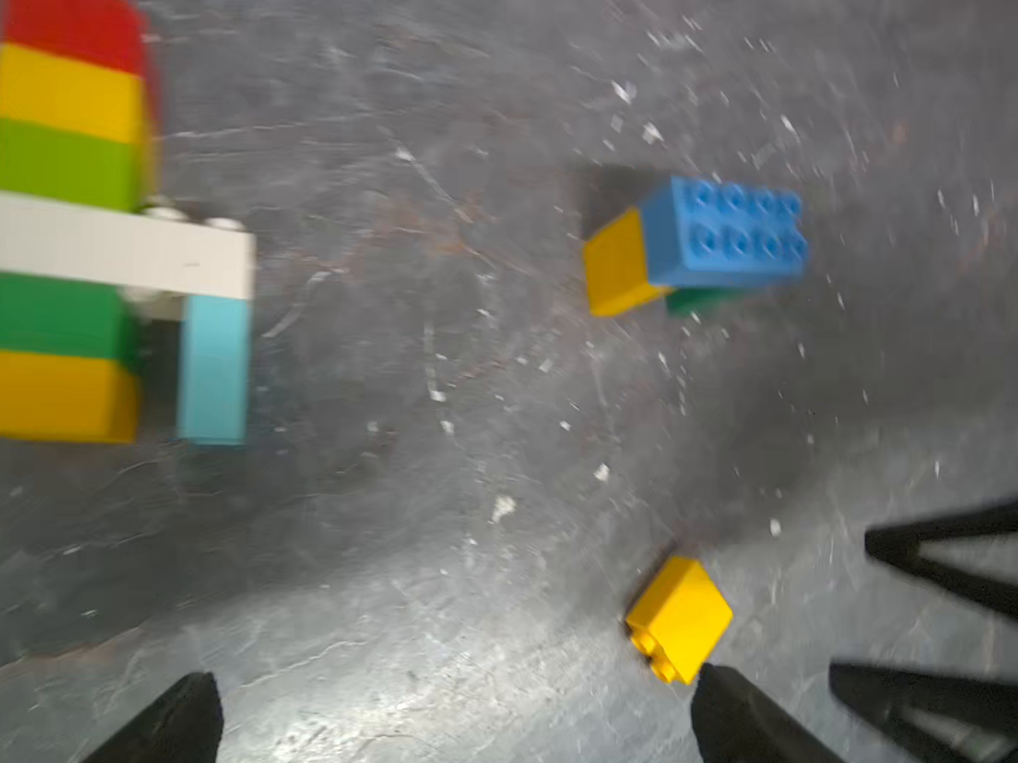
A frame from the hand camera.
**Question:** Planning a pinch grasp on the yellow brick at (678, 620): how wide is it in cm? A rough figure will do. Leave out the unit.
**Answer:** 4

